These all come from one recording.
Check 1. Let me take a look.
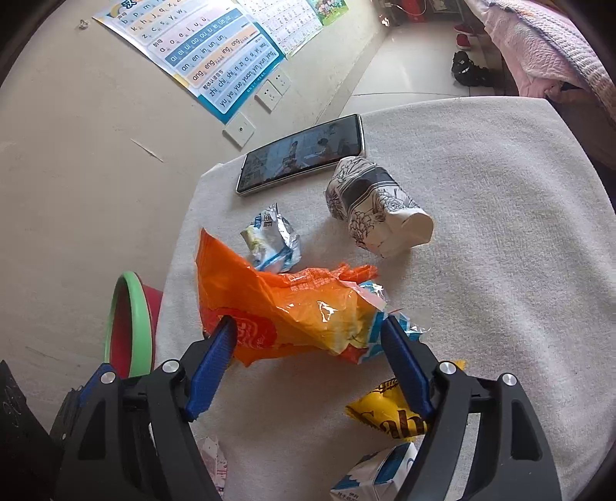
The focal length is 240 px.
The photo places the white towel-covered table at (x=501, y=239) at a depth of 12.3 cm.
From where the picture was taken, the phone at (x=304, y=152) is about 23.7 cm away.
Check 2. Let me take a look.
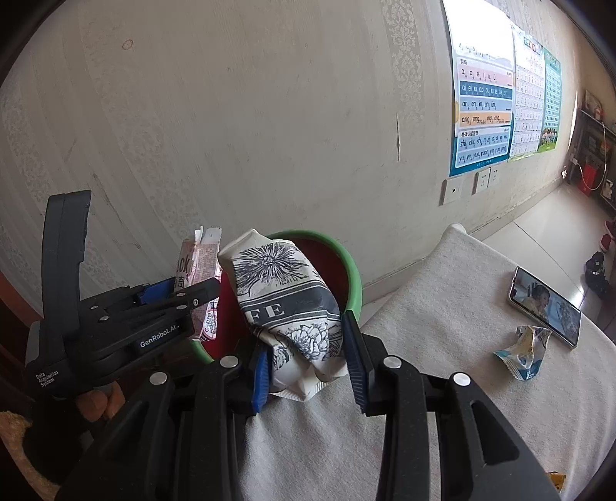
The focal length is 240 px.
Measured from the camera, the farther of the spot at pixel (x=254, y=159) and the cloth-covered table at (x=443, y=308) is the spot at pixel (x=254, y=159).
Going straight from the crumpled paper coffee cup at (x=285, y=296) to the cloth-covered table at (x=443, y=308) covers 25.2 cm.
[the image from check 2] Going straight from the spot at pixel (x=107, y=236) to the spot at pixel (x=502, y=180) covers 125.8 cm.
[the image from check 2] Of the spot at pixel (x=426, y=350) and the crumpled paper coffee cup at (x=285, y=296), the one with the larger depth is the spot at pixel (x=426, y=350).
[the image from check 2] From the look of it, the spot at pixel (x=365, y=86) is 34.2 cm from the camera.
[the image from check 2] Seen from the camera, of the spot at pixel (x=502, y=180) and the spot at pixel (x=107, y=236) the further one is the spot at pixel (x=502, y=180).
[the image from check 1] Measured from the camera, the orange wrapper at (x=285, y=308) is 9.9 cm away.
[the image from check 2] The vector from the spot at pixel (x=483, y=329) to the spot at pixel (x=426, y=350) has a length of 8.7 cm.
